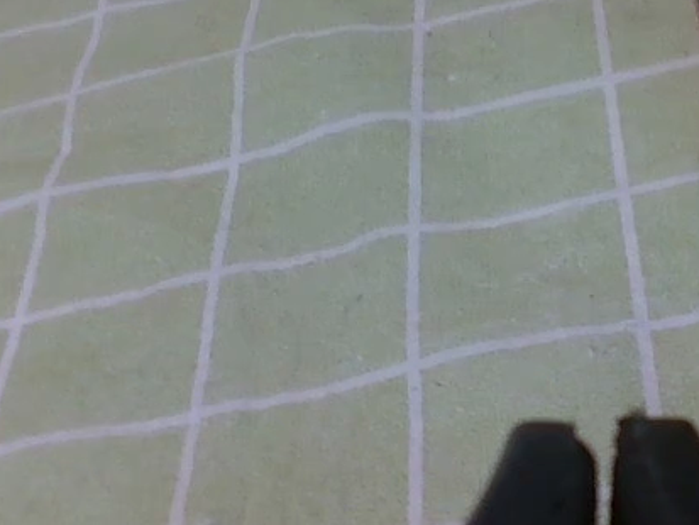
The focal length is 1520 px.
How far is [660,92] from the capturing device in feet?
1.166

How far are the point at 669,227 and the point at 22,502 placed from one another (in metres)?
0.145

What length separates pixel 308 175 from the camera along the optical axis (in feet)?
1.220

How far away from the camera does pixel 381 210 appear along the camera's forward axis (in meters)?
0.356

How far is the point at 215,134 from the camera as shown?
39.4 centimetres

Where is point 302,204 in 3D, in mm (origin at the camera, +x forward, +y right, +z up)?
(366, -11, 14)

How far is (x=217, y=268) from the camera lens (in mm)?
359

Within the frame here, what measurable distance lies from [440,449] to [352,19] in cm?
15.0

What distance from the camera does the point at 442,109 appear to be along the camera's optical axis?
0.374 meters

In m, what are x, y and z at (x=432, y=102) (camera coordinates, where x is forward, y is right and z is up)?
(0.377, 0.020, 0.040)

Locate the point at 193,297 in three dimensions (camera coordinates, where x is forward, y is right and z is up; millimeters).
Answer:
(355, -35, -8)

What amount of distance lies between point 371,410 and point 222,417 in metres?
0.032

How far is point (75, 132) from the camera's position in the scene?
16.18 inches

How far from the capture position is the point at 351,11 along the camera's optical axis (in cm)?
41.4

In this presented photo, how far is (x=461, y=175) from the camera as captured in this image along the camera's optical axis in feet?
1.168
